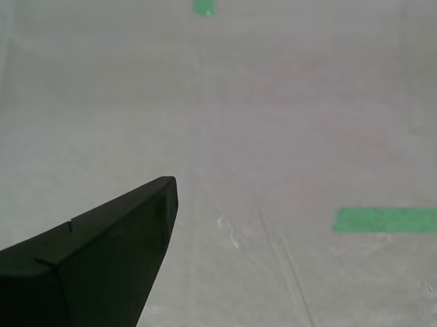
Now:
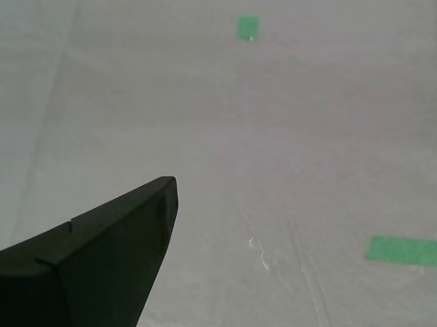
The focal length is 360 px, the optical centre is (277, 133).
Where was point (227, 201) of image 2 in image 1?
[193, 183]
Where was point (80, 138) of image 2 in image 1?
[37, 130]
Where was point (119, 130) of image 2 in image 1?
[78, 118]
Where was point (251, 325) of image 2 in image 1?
[225, 302]
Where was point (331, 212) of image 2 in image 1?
[298, 187]
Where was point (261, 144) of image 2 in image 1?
[224, 123]
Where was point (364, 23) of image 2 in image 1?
out of view
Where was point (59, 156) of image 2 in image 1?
[17, 149]
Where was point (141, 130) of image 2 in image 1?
[100, 117]
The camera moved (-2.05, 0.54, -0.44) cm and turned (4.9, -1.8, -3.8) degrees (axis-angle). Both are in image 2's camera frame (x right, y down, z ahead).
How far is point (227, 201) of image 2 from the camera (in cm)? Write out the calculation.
Same point in image 1: (193, 183)
Lens distortion: small
Without the rotation = (193, 183) rotated by (-4.9, 1.8, 3.8) degrees = (200, 209)
Shift in x = 200 - 227 = -27 px
Pixels from centre = 200 - 277 = -77 px
Depth = (focal length × move right - pixels from centre × move ahead) / shift = (360 × (-2.05) - (-77) × (-0.44)) / (-27) = (-738 - 33.88) / (-27) = -771.88 / (-27) = 28.6 cm
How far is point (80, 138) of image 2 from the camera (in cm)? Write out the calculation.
Same point in image 1: (37, 130)
Lens distortion: small
Without the rotation = (37, 130) rotated by (-4.9, 1.8, 3.8) degrees = (52, 145)
Shift in x = 52 - 80 = -28 px
Pixels from centre = 52 - 277 = -225 px
Depth = (focal length × move right - pixels from centre × move ahead) / shift = (360 × (-2.05) - (-225) × (-0.44)) / (-28) = (-738 - 99) / (-28) = -837 / (-28) = 29.9 cm
